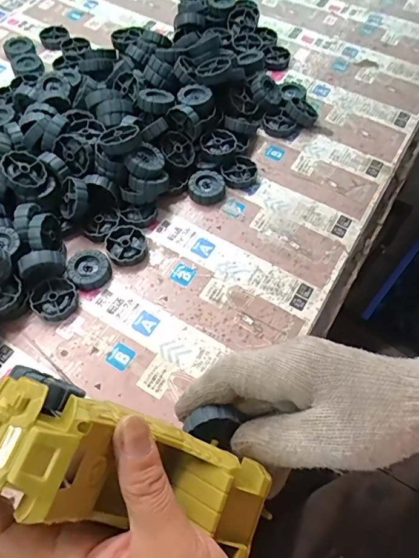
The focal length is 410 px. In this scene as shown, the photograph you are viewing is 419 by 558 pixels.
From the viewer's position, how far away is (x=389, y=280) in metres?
1.056

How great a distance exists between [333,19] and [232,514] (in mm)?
636

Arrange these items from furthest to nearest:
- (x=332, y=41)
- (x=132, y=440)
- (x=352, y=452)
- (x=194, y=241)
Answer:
(x=332, y=41) > (x=194, y=241) > (x=352, y=452) > (x=132, y=440)

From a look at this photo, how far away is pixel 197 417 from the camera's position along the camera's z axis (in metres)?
0.259

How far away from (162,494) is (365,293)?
94.5cm

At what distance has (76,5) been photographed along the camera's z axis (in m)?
0.617

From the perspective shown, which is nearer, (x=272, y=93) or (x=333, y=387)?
(x=333, y=387)

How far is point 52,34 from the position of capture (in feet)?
1.829

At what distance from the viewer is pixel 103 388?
0.333 metres

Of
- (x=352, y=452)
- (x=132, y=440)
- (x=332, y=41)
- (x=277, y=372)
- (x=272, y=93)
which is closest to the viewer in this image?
(x=132, y=440)

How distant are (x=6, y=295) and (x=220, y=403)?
0.690ft

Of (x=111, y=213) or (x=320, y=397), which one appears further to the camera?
(x=111, y=213)

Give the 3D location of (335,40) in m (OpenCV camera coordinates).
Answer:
(0.173, -0.326, 0.558)

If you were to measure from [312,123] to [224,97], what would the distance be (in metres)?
0.106

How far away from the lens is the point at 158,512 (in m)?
0.189

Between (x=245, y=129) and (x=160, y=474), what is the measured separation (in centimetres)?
37.1

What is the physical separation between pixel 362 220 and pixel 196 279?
18.4 cm

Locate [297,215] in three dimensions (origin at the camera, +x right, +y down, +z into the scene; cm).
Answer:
(9.2, -6.6, 42.4)

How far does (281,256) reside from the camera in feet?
1.315

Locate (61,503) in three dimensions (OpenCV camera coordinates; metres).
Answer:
(-0.065, 0.099, 0.180)

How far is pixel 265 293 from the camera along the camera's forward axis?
14.97 inches

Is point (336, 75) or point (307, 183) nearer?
point (307, 183)

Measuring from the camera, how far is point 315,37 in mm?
568
